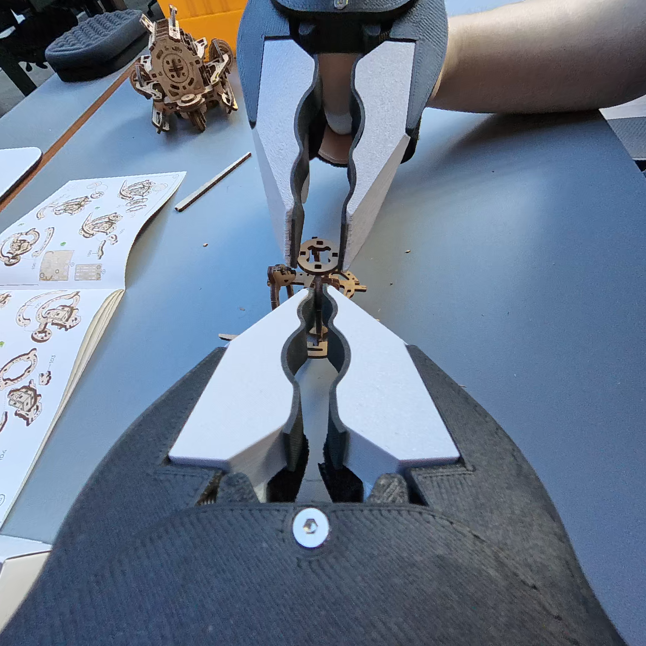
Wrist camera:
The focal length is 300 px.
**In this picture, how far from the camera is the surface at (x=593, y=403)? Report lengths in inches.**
5.9in

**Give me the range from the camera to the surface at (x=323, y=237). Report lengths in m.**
0.233m

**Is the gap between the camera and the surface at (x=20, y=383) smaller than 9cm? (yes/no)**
no

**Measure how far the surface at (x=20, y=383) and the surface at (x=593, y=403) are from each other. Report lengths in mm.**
331mm

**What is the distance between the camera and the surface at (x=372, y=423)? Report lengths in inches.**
2.8in

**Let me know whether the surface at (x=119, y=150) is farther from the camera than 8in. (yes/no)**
yes

